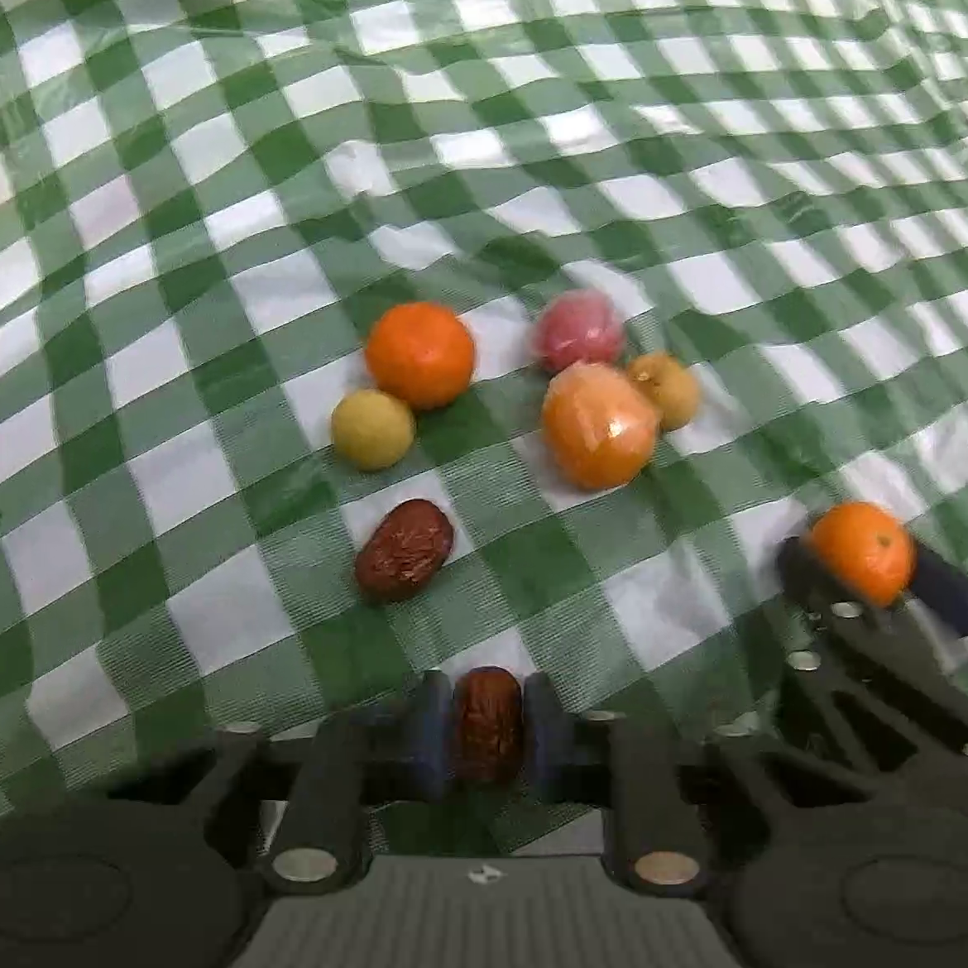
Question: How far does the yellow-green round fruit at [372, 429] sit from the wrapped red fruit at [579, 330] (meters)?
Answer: about 0.078 meters

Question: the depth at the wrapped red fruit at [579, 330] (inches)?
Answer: about 7.9 inches

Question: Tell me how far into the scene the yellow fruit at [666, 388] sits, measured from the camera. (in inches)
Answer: about 7.6 inches

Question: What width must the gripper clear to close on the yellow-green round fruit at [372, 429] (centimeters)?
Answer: about 2.6 centimeters

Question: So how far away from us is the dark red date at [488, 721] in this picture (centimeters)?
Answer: about 13.0 centimeters

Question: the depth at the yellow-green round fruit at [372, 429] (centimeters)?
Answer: about 18.1 centimeters

